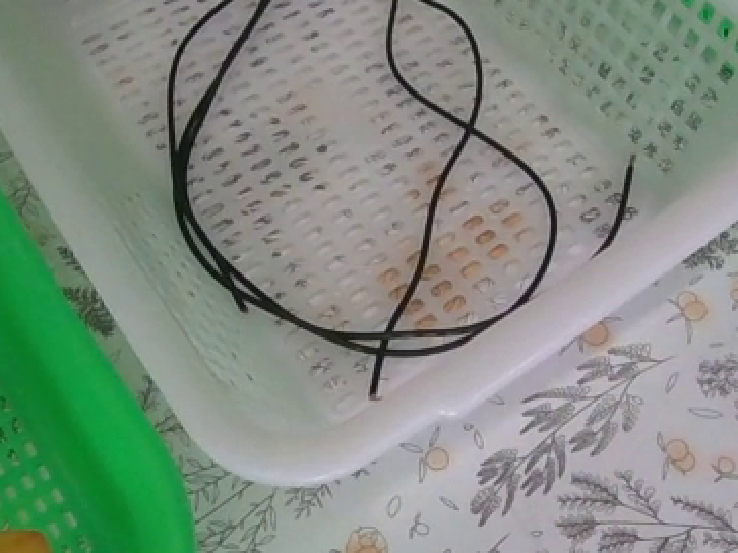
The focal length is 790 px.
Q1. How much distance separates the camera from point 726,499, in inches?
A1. about 12 in

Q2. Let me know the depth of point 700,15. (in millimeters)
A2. about 312 mm

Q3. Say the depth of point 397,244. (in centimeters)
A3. about 36 cm

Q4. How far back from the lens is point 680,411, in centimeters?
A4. about 32 cm

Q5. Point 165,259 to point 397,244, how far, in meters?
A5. about 0.10 m

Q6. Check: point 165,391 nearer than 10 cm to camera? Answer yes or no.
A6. no

